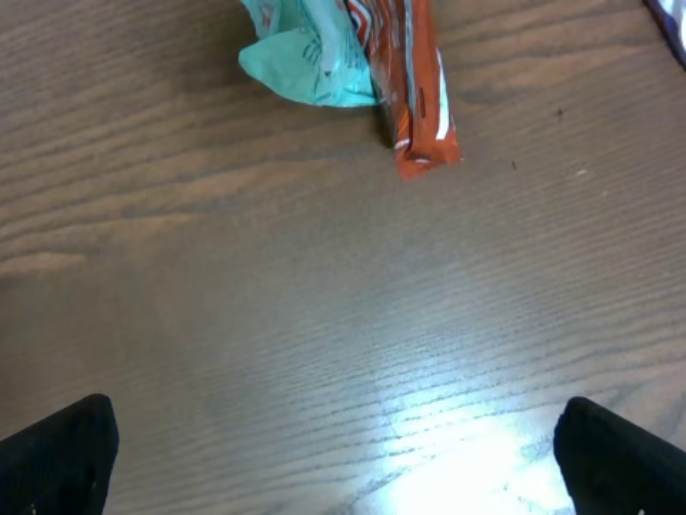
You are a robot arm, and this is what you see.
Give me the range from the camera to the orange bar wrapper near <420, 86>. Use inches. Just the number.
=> 9.1
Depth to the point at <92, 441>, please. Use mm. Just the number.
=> 92
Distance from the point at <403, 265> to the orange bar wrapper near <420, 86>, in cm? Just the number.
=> 9.7
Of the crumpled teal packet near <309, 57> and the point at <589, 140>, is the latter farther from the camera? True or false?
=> True
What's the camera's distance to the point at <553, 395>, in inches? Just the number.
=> 10.7
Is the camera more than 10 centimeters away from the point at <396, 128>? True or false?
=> True
